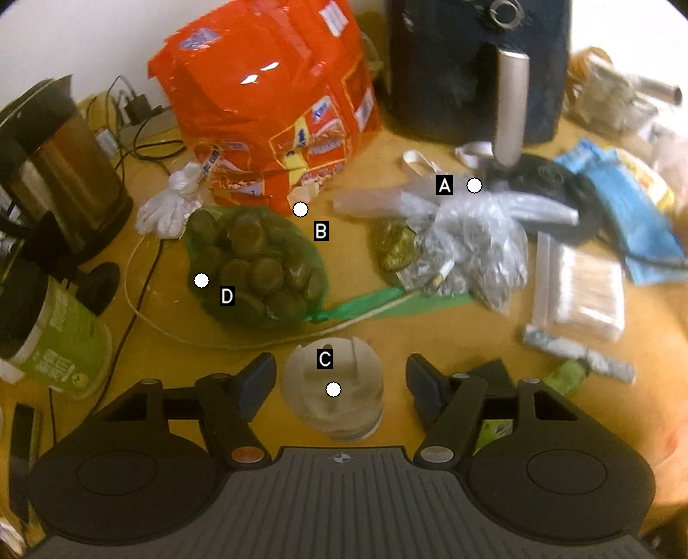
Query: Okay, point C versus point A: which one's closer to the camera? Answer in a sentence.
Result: Point C is in front.
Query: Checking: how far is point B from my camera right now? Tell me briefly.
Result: Maybe 12.9in.
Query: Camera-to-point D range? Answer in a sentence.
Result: I'd estimate 9.7in.
